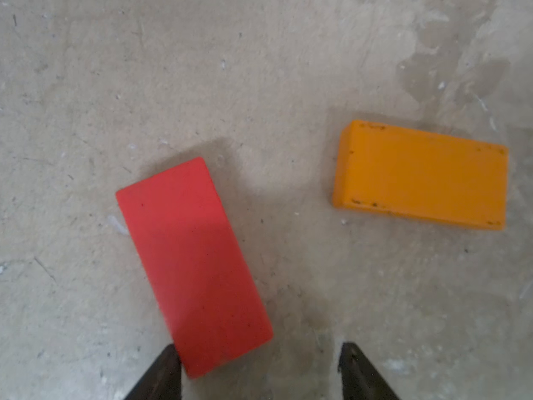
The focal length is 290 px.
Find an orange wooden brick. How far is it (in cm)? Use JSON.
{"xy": [406, 172], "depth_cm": 9.8}
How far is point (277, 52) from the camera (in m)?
0.114
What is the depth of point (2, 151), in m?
0.104
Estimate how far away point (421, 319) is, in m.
0.109
